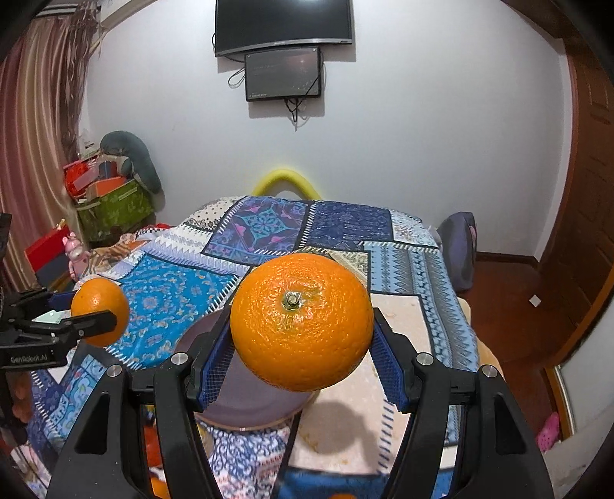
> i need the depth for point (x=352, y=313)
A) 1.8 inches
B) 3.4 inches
B
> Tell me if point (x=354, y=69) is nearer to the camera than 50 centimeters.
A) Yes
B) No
B
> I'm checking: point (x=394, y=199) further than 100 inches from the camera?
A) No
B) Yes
A
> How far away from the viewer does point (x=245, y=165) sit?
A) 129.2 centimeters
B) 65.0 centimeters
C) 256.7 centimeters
A
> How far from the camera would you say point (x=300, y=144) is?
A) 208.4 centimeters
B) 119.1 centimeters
B
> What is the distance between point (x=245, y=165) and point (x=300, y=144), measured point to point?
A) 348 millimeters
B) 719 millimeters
A
